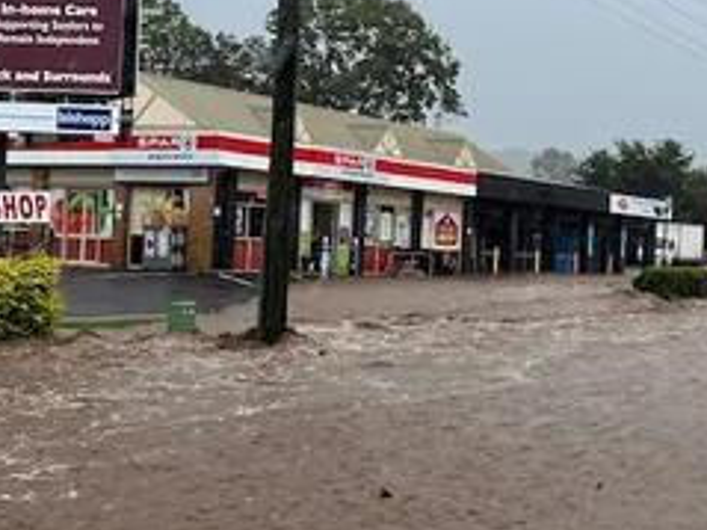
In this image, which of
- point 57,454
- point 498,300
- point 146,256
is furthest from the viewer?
point 146,256

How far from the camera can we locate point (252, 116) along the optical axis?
5395 centimetres

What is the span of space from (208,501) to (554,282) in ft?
132

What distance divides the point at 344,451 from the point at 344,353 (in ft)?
28.4

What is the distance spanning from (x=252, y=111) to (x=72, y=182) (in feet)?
26.4

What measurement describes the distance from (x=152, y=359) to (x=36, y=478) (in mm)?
8246

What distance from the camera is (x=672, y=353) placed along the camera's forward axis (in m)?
23.9

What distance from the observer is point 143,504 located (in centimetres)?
1089

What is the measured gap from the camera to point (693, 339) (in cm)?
2719

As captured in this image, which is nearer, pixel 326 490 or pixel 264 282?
pixel 326 490

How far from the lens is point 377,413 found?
15.6 meters

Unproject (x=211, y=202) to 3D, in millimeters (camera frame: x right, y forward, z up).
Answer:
(-3973, 45990, 1769)

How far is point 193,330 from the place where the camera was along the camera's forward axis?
24322 mm

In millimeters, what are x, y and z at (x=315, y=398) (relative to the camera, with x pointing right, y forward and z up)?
(-383, 16720, -1373)

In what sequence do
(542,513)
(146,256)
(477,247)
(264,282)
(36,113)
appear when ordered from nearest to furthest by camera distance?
(542,513), (264,282), (36,113), (146,256), (477,247)

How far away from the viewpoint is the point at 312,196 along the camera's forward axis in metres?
49.4

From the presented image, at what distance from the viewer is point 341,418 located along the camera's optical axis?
49.7ft

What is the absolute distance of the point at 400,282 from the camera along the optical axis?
4532cm

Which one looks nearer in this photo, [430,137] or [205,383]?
[205,383]

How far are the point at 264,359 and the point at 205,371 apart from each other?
61.3 inches

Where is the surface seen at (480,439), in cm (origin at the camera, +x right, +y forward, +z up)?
(112, 1407, -154)

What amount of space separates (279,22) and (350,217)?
30266 mm

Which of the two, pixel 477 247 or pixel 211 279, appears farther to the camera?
pixel 477 247
